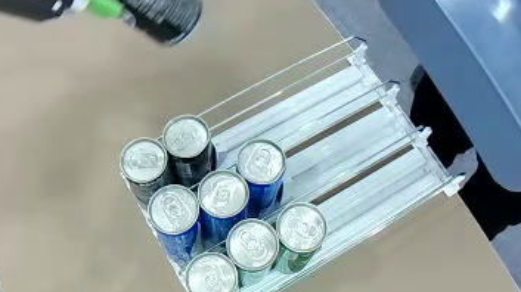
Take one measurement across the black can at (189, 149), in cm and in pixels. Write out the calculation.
Actual size ≈ 4.8 cm
Edge pixels: (169, 157), (211, 141)
Apparent size = √((211 - 169)² + (157 - 141)²) = 45 px
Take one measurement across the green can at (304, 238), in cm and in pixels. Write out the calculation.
Actual size ≈ 4.4 cm
Edge pixels: (279, 238), (323, 239)
Apparent size = √((323 - 279)² + (239 - 238)²) = 44 px
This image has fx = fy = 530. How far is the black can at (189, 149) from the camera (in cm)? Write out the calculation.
Distance from the camera = focal length · actual size / apparent size = 530 · 4.8 / 45 = 56.5 cm
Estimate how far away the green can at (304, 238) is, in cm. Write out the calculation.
Distance from the camera = focal length · actual size / apparent size = 530 · 4.4 / 44 = 53.0 cm
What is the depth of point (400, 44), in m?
1.831
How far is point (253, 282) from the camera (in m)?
0.598
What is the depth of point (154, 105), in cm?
72.0
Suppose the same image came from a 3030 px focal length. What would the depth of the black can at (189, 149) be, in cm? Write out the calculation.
Distance from the camera = focal length · actual size / apparent size = 3030 · 4.8 / 45 = 323.2 cm
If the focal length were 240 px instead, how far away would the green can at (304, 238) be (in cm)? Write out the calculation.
Distance from the camera = focal length · actual size / apparent size = 240 · 4.4 / 44 = 24.0 cm
